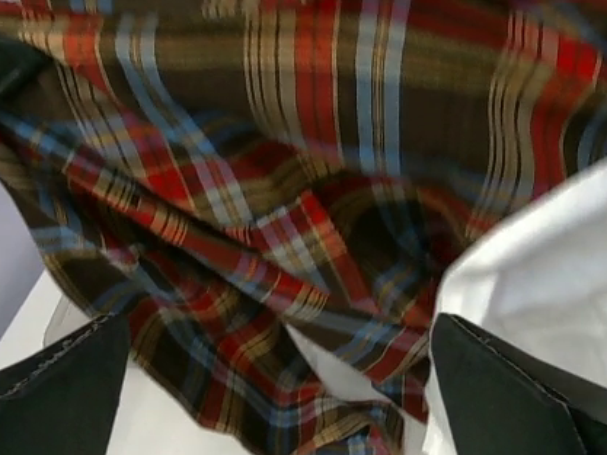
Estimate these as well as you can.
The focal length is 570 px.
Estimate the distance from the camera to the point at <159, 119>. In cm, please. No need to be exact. 29
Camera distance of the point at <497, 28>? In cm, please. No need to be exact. 25
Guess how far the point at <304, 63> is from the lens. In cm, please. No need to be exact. 25
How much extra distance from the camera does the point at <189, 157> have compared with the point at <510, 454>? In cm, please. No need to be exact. 20
